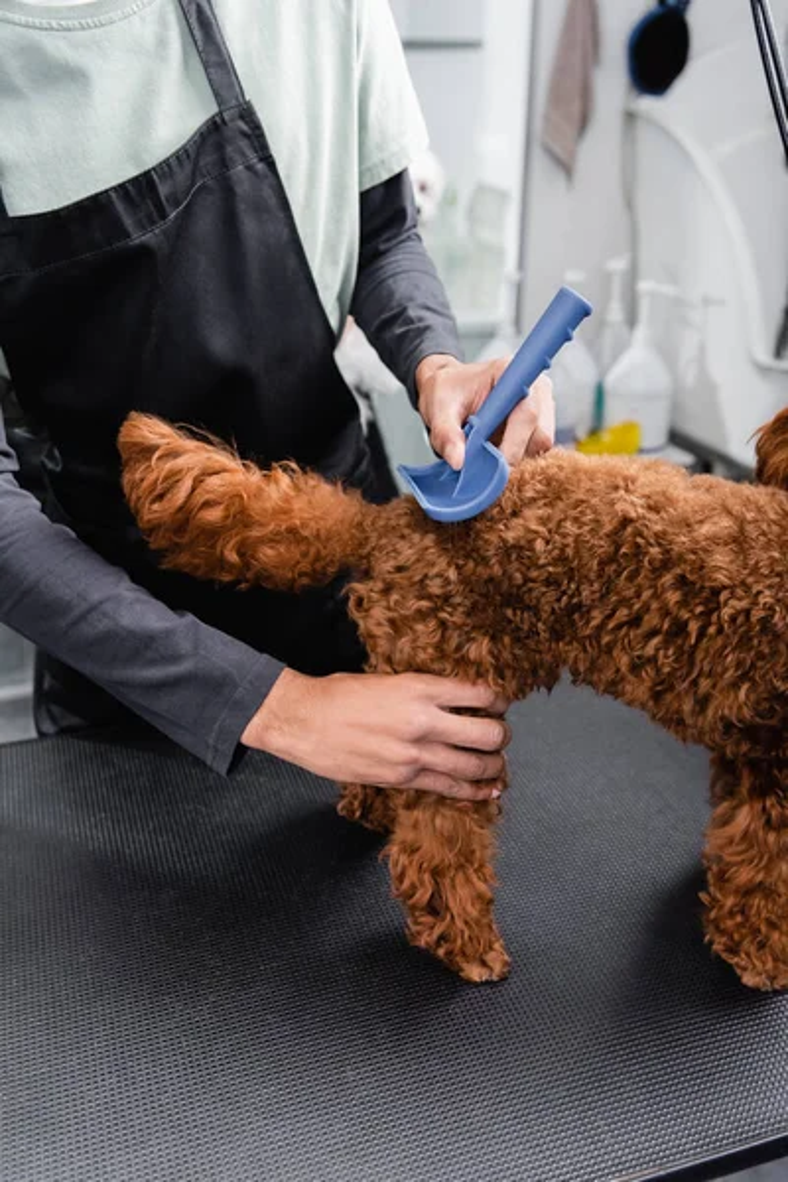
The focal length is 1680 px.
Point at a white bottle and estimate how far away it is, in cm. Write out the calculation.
Location: (574, 383)
Opposite edges: (572, 446), (576, 272)
Size in pixels = √((576 − 572)² + (446 − 272)²) = 174 px
Real size ≈ 22.5 cm
Depth = focal length × real size ÷ size in pixels = 1680 × 22.5 ÷ 174 = 217.2 cm
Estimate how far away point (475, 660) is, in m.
1.068
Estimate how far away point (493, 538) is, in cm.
103.9
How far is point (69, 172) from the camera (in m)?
1.131
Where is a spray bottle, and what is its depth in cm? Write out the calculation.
Location: (611, 331)
Opposite edges: (597, 430), (623, 257)
Size in pixels = √((623 − 597)² + (430 − 257)²) = 175 px
Real size ≈ 23.5 cm
Depth = focal length × real size ÷ size in pixels = 1680 × 23.5 ÷ 175 = 225.6 cm
